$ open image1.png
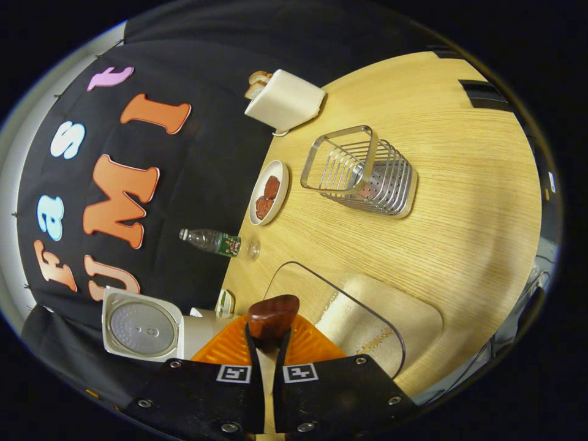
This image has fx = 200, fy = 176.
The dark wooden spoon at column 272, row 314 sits 0.096 meters from the camera.
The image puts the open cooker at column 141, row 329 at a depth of 0.297 meters.
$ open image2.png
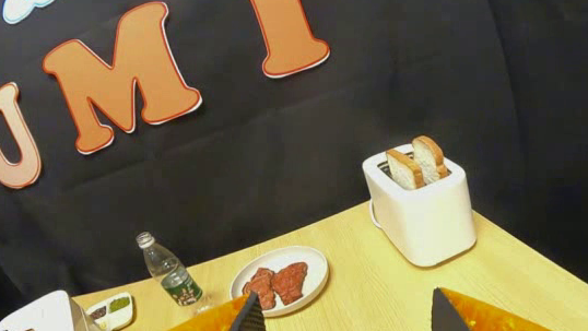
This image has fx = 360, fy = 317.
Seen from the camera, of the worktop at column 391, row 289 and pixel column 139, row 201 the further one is pixel column 139, row 201.
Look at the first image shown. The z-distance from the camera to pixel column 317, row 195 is 0.386 meters.
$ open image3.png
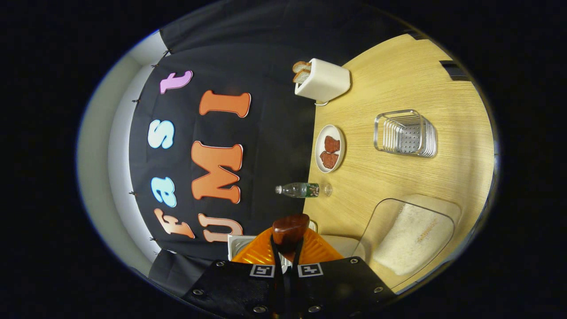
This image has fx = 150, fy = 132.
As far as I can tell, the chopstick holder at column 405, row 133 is 0.230 meters from the camera.
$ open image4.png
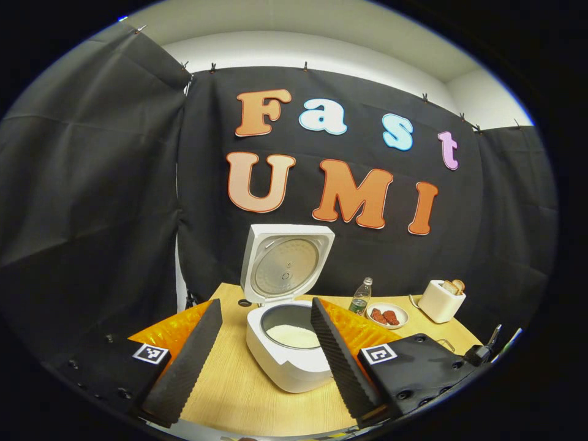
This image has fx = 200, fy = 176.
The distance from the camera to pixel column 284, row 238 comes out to 0.425 meters.
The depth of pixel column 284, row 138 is 0.833 meters.
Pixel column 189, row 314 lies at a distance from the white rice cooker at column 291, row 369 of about 0.272 meters.
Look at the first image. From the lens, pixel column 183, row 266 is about 0.718 meters away.
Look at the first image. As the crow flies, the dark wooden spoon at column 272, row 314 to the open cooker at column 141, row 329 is 0.472 meters.
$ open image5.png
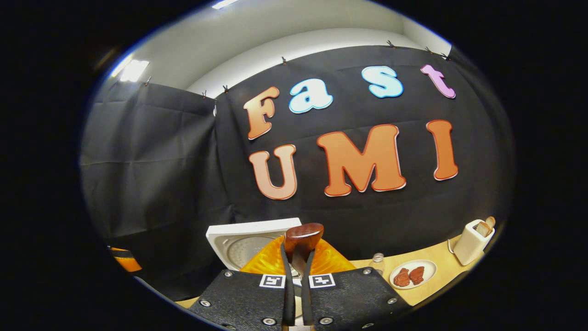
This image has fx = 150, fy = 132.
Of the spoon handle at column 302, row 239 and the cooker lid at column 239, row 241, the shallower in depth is the spoon handle.
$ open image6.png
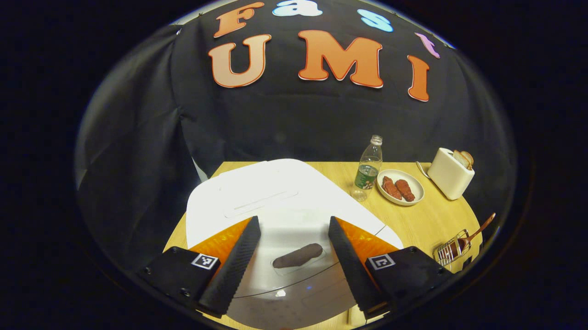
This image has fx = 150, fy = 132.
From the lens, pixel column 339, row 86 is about 0.484 meters away.
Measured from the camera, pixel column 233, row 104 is 0.584 meters away.
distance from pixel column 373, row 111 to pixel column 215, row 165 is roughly 0.907 meters
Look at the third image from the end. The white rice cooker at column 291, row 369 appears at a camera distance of 0.245 meters.
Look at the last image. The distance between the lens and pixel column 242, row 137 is 0.687 meters.
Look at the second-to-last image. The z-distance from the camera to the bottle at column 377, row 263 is 0.276 meters.
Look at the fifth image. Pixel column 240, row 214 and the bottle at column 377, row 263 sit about 0.850 meters from each other.
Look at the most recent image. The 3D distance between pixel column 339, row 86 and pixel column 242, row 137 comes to 0.522 meters.
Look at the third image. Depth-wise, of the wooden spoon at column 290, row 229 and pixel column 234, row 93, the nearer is the wooden spoon at column 290, row 229.
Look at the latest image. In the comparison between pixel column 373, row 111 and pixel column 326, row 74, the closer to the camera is pixel column 326, row 74.
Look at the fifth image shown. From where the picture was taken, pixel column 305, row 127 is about 0.684 meters away.
